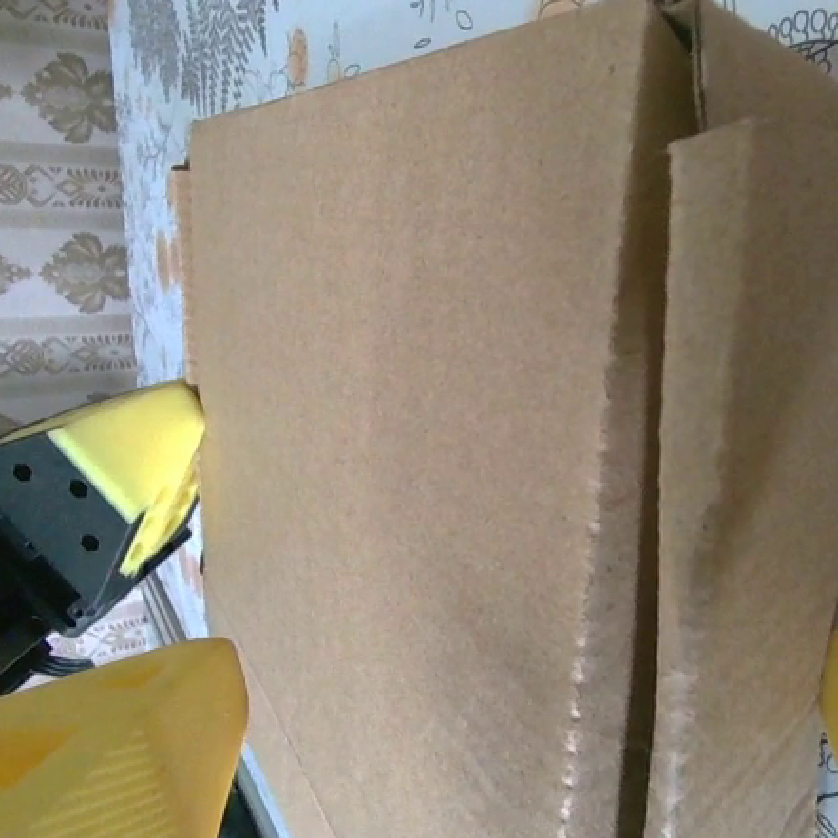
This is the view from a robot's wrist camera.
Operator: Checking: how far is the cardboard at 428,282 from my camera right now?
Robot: Close to 9.2cm.
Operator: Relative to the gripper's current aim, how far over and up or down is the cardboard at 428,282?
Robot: 1.3cm left and 4.4cm up in the gripper's frame.
